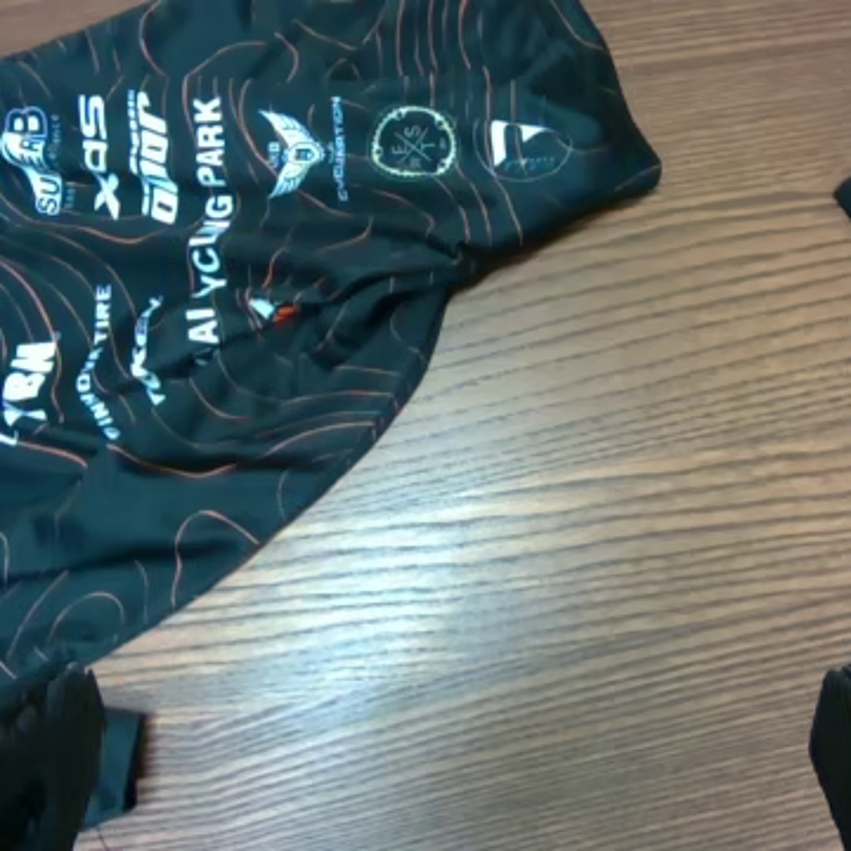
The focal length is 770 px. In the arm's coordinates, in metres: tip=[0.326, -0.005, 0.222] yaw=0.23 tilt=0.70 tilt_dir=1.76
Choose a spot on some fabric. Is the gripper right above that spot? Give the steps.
Fabric: at (93, 256)
Where the gripper would land: (440, 654)
Error right in the image ≈ -0.162 m
Error up in the image ≈ 0.173 m
Image right, in the arm's axes = (cos(yaw), sin(yaw)) = (cos(0.23), sin(0.23)) = (0.974, 0.228)
Image up, in the arm's axes = (-sin(yaw), cos(yaw)) = (-0.228, 0.974)
Move = error right × image right + error up × image up = -0.162 × (0.974, 0.228) + 0.173 × (-0.228, 0.974) = (-0.197, 0.132) m
New position = tip + move = (0.326, -0.005) + (-0.197, 0.132) = (0.129, 0.127) m
Length of the move = √((-0.197)² + 0.132²) = 0.237 m
Lined up (within 0.02 m)? 0.237 ≥ 0.02, so no
